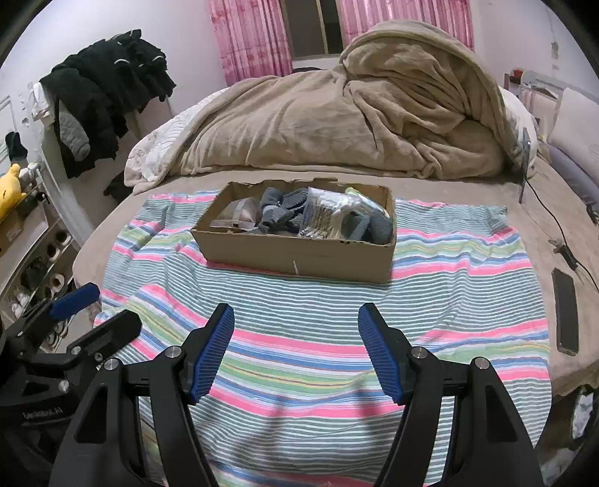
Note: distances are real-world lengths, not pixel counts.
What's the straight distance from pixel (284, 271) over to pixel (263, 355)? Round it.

Just about 11 centimeters.

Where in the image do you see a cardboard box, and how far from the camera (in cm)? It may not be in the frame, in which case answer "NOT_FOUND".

(299, 258), 26 centimeters

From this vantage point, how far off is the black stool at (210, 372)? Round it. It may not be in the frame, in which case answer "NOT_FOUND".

NOT_FOUND

